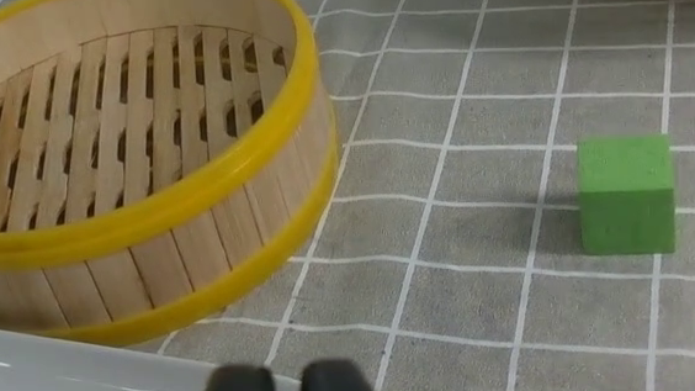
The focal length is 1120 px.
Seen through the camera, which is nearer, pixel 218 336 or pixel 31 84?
pixel 218 336

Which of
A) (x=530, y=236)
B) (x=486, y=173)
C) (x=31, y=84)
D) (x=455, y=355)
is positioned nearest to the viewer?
(x=455, y=355)

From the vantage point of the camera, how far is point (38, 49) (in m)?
0.60

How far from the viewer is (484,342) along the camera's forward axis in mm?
457

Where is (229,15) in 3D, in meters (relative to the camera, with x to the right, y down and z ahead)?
(-0.064, -0.098, 0.600)

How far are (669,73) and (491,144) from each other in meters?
0.10

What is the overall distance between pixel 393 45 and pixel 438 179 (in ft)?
0.40

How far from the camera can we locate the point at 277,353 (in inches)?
18.41

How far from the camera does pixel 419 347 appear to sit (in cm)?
45.7

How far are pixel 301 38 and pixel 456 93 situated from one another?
10.1cm

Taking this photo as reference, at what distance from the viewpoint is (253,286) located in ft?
1.63

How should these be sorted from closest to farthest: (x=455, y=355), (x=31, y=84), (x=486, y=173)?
(x=455, y=355)
(x=486, y=173)
(x=31, y=84)

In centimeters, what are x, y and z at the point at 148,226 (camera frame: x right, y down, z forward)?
(-8.1, 1.3, 45.0)

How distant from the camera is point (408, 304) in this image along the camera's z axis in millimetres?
476

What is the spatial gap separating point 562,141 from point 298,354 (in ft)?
0.56

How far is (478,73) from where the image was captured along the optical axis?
1.958 feet

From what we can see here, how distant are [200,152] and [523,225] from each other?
15.2cm

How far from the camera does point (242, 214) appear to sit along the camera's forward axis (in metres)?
0.48

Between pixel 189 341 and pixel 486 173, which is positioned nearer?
pixel 189 341

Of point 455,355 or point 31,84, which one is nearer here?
point 455,355

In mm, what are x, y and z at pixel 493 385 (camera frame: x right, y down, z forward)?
(55, 73, 439)

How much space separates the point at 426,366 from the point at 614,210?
99 millimetres

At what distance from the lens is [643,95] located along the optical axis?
55.8cm
